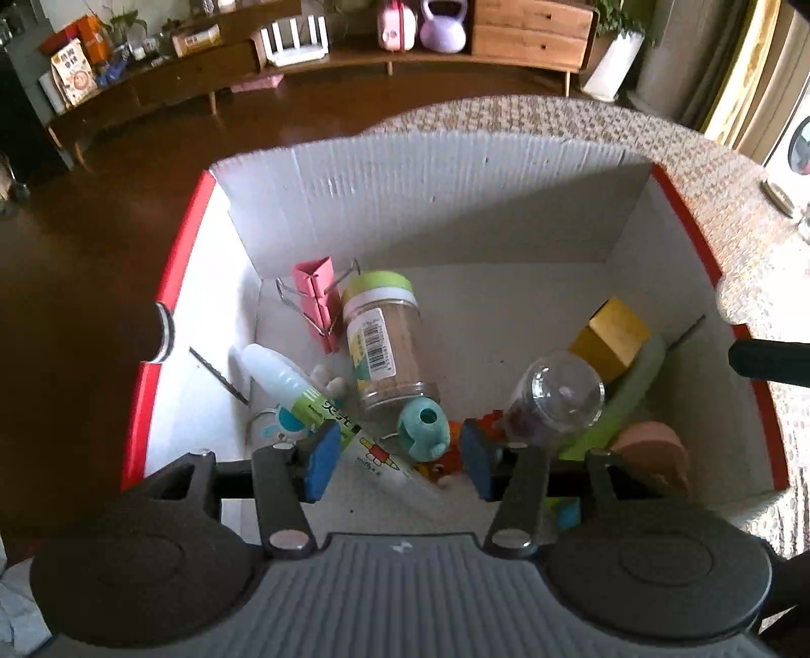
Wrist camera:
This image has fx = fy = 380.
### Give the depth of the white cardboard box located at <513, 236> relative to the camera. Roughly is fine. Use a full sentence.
The white cardboard box located at <513, 236> sits 247mm from the camera.

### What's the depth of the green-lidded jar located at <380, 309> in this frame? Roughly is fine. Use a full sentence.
The green-lidded jar located at <380, 309> is at a depth of 208mm.

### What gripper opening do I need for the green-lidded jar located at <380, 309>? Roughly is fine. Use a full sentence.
The real width of the green-lidded jar located at <380, 309> is roughly 40mm.

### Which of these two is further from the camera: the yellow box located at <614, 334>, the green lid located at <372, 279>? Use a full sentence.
Of the yellow box located at <614, 334> and the green lid located at <372, 279>, the one farther from the camera is the green lid.

